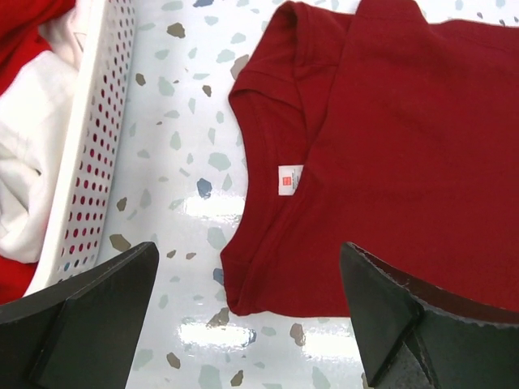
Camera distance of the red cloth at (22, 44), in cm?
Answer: 20.3cm
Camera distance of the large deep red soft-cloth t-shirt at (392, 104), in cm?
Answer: 26.3cm
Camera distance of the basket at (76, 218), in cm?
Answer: 21.3cm
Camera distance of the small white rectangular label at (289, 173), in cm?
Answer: 26.4cm
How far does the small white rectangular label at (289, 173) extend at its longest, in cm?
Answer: 2.5cm
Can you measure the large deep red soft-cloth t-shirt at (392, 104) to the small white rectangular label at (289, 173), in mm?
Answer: 104mm
